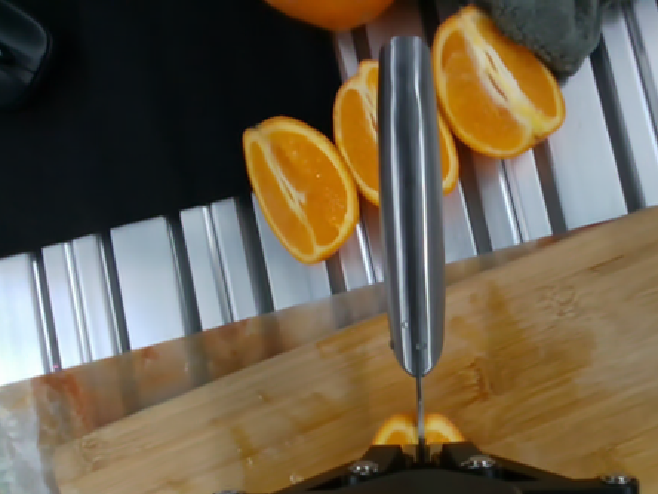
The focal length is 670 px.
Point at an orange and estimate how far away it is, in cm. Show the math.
Location: (497, 83)
Edges: (436, 36), (540, 140)
Span in pixels = √((540 − 436)² + (140 − 36)²) = 147 px
True span ≈ 7.3 cm
Depth = focal length × true span ÷ span in pixels = 670 × 7.3 ÷ 147 = 33.3 cm
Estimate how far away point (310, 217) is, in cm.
32.5
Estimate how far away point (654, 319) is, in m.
0.324
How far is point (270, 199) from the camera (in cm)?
33.8
